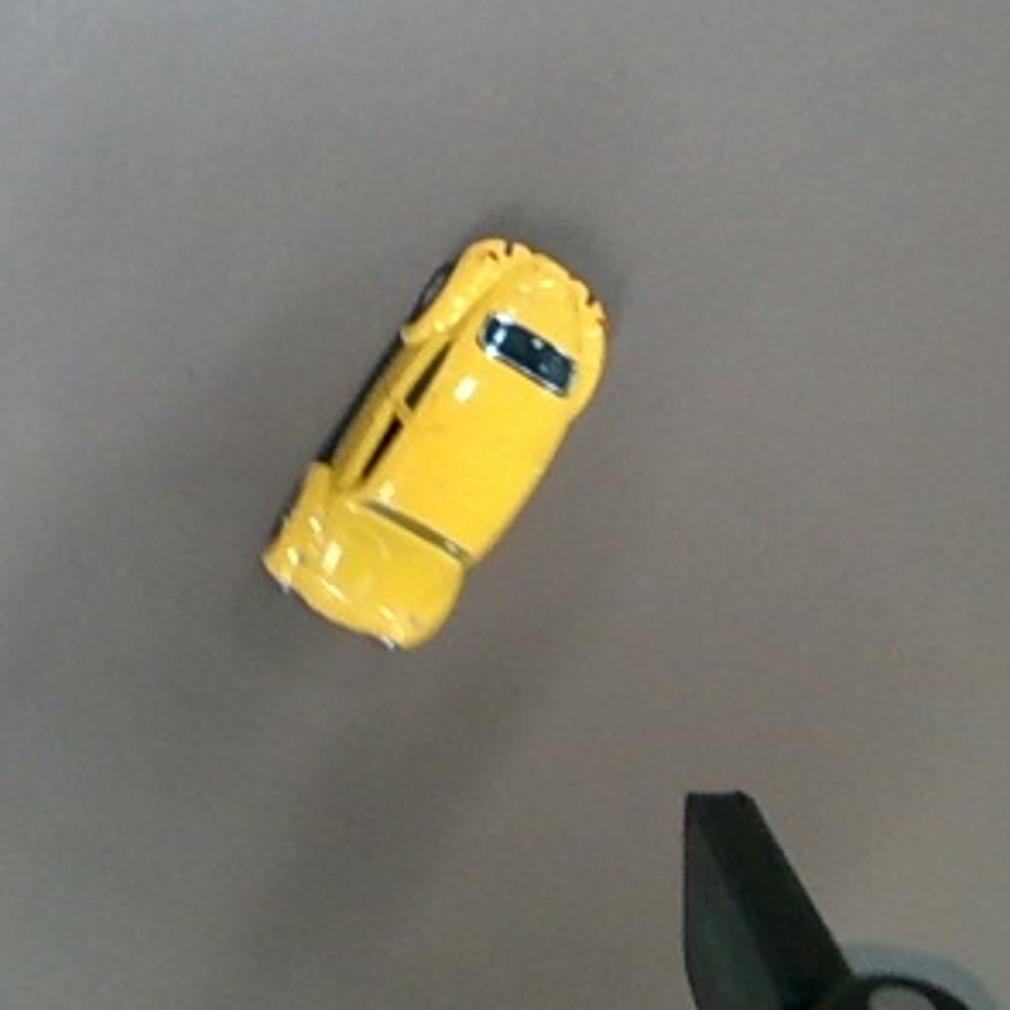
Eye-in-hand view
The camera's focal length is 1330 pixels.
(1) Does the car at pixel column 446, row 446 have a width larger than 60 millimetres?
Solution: No.
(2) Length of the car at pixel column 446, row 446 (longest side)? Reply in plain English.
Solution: I'd put the car at pixel column 446, row 446 at 105 millimetres.
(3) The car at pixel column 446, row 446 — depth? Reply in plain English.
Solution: Roughly 316 millimetres from the viewpoint.
